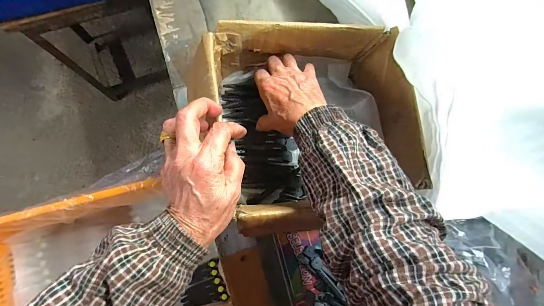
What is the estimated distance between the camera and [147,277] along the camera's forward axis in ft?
0.675

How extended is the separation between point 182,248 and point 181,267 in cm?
1.7

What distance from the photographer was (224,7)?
464 mm

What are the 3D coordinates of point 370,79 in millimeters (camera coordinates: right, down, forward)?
(146, -108, 387)

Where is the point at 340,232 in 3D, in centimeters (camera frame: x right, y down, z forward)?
(5.8, 6.8, 22.4)

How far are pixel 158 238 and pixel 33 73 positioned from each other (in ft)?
4.111

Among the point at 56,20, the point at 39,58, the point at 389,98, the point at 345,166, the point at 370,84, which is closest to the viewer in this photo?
the point at 345,166

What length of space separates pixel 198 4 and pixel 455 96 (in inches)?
20.36

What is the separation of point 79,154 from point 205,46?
993 mm

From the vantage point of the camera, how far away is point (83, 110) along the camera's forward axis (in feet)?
3.436

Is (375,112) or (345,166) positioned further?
(375,112)

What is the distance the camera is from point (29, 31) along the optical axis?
61.6 centimetres

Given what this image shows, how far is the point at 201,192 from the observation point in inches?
8.87

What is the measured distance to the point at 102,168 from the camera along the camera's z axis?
1006mm

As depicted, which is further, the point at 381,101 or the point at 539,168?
the point at 539,168

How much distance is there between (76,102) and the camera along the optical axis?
105.2 centimetres

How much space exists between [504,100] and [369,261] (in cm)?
46.3

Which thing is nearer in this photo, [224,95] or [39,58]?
[224,95]

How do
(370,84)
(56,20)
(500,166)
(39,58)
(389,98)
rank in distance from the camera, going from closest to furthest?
(389,98)
(370,84)
(500,166)
(56,20)
(39,58)

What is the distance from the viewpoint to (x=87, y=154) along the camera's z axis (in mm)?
1014

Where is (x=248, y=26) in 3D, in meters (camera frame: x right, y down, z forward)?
(-0.028, -0.148, 0.308)

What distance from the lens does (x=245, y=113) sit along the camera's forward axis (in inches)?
15.05

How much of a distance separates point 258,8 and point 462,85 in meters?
0.414
